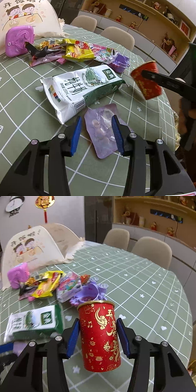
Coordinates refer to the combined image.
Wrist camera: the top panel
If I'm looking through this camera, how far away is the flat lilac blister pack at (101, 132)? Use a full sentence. Along the camera's viewing axis, the flat lilac blister pack at (101, 132) is 5.4 inches out.
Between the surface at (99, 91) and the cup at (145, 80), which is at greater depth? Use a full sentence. Comparing how far the surface at (99, 91) and the cup at (145, 80) are from the camera, the farther is the cup at (145, 80).
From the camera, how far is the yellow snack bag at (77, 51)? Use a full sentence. From where the picture was taken, the yellow snack bag at (77, 51) is about 8.4 inches away.
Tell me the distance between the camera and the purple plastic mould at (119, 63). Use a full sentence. The purple plastic mould at (119, 63) sits 9.4 inches from the camera.
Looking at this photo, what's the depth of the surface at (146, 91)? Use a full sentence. The surface at (146, 91) appears at a camera distance of 8.1 inches.
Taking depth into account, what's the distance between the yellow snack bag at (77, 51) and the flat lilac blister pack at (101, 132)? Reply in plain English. Straight-line distance, the yellow snack bag at (77, 51) to the flat lilac blister pack at (101, 132): 7.8 inches.
